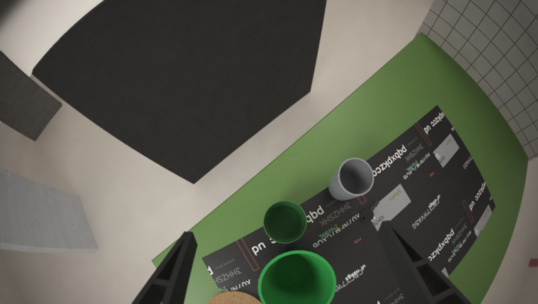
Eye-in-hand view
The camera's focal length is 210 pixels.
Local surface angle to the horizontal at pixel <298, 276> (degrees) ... 0
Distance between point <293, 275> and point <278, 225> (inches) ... 2.9
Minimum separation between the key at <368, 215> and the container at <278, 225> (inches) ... 3.3
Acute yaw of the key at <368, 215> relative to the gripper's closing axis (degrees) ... 39
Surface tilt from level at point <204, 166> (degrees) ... 90
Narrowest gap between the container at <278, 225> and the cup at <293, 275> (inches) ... 0.4
